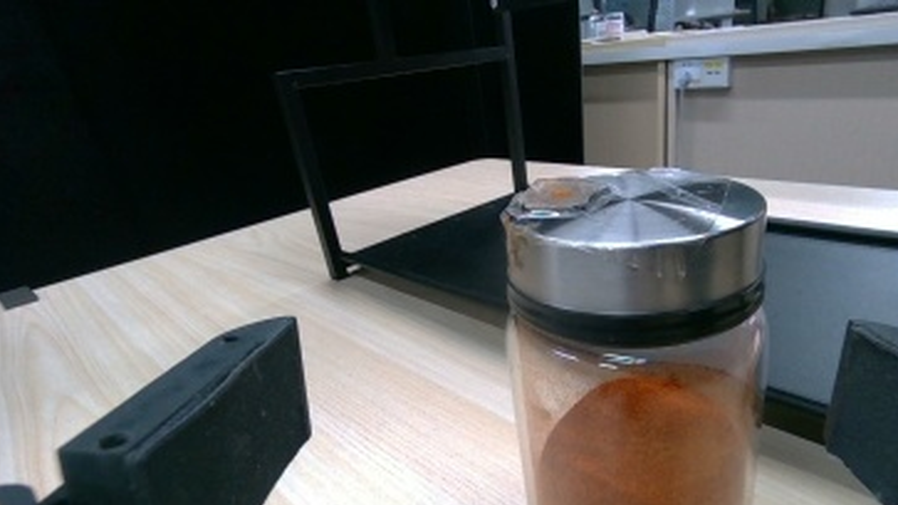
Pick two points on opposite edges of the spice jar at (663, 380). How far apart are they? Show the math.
Physical span ~ 6.2 cm
Opposite edges: (513, 384), (763, 379)
Apparent span = sqrt((763 - 513)**2 + (384 - 379)**2) = 250 px
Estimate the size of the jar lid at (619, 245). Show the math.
Physical span ~ 5.6 cm
Opposite edges: (507, 241), (761, 251)
Apparent span = sqrt((761 - 507)**2 + (251 - 241)**2) = 254 px
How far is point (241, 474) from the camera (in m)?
0.075
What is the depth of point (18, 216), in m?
1.058
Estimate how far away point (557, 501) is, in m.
0.143
